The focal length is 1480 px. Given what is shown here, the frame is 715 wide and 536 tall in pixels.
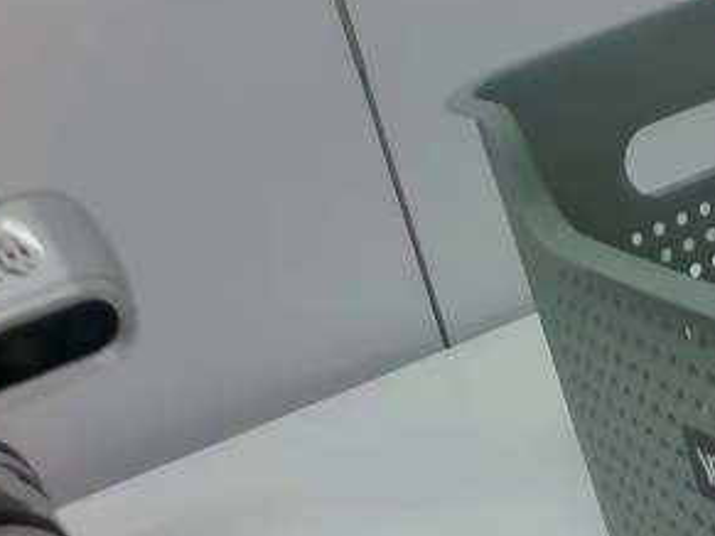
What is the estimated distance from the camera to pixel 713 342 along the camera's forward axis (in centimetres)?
35.6

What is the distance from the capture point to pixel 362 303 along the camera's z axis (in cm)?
88.1

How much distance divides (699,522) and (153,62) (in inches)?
19.44

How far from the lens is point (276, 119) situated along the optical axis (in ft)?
2.772

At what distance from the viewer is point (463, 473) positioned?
703 mm

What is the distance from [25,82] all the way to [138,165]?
7.2 cm

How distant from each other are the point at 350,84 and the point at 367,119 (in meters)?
0.022

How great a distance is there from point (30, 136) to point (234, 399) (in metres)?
0.188

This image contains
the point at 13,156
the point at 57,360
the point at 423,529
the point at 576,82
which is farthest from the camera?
the point at 13,156

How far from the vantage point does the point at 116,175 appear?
0.837 metres

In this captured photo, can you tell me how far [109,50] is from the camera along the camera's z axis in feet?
2.686

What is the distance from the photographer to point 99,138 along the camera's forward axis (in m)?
0.830

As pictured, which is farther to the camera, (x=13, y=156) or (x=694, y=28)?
(x=13, y=156)

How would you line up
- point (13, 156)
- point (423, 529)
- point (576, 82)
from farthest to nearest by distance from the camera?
1. point (13, 156)
2. point (423, 529)
3. point (576, 82)

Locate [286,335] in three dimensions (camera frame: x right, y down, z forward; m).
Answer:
(-0.042, 0.040, 0.877)

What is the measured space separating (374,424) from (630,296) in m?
0.423

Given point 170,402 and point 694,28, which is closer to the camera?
point 694,28

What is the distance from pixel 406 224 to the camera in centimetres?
87.4

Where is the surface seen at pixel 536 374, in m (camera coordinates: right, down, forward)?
(0.096, 0.057, 0.792)

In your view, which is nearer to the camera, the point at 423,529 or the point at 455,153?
the point at 423,529

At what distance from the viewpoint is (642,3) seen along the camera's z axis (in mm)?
871

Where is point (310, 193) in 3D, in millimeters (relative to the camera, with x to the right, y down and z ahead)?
(-27, -43, 859)

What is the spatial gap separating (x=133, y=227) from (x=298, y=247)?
9.2 centimetres
